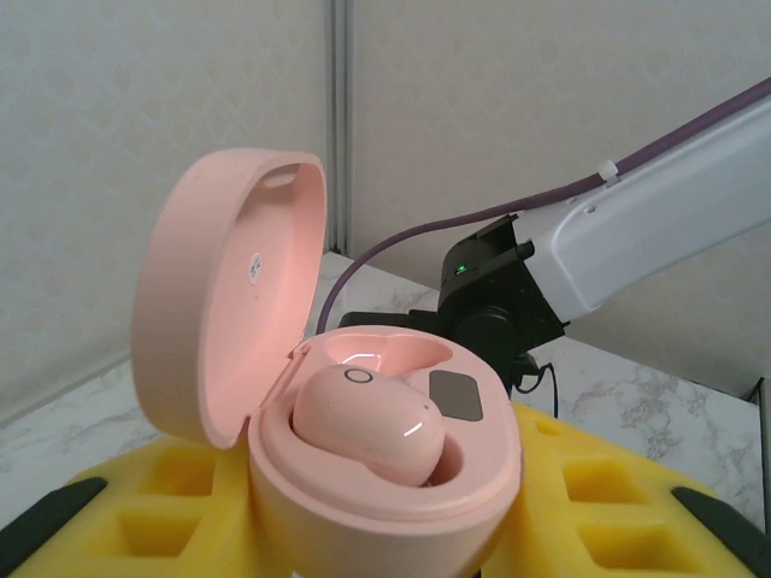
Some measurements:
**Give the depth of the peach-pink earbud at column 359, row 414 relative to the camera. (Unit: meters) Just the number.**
0.06

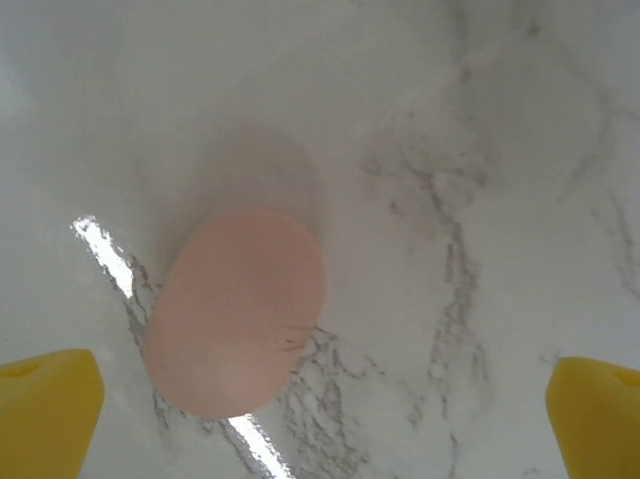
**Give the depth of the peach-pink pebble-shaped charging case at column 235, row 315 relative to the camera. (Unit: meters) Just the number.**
0.11

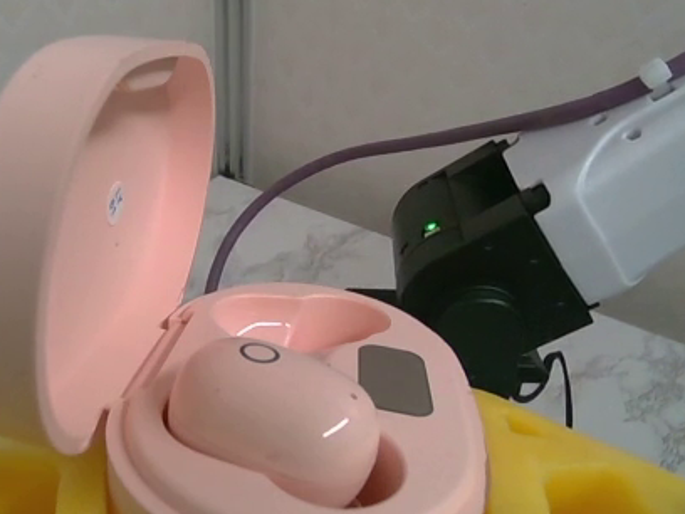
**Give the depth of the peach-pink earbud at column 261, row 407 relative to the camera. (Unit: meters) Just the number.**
0.06

